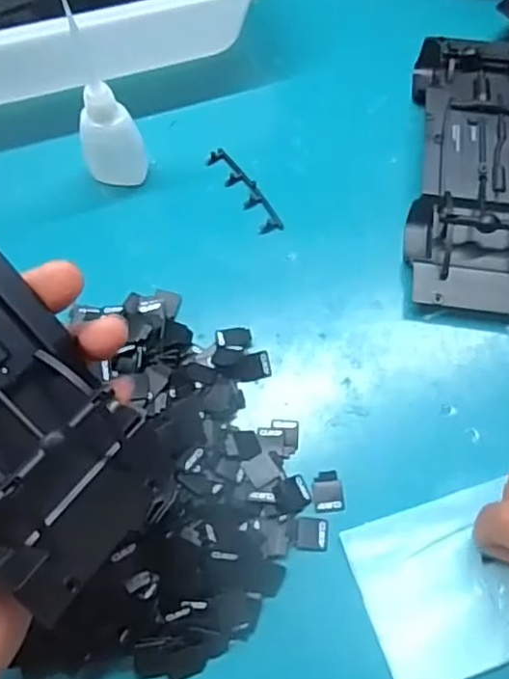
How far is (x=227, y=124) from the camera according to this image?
0.404 m

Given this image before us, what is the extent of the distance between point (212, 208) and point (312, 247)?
0.065 m

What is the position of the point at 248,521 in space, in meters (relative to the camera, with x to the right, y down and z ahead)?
(-0.003, 0.082, 0.290)

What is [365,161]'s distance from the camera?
0.388 meters

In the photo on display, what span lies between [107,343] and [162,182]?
17.8 centimetres

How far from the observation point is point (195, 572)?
0.275 metres

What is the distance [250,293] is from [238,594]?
154 millimetres

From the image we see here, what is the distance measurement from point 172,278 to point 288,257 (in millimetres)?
67

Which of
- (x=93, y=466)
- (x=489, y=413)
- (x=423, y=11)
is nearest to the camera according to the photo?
(x=93, y=466)

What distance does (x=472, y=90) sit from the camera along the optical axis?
15.18 inches

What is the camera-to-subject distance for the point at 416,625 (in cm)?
27.4

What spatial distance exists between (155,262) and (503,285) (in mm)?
191

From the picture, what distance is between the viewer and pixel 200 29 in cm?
42.5

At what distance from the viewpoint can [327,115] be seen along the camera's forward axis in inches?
16.02

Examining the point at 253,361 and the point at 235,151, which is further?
the point at 235,151

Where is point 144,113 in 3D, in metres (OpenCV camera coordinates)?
(-0.071, -0.145, 0.408)

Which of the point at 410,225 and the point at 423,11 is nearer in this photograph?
the point at 410,225

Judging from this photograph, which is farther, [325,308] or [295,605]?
[325,308]

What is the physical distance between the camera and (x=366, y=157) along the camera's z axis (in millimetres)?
390

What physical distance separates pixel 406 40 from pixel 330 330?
0.226 m

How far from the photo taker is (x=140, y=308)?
0.339 meters

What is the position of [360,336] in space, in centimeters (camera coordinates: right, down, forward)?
(5.7, -0.2, 33.8)

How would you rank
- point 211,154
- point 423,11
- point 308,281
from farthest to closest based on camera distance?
point 423,11, point 211,154, point 308,281
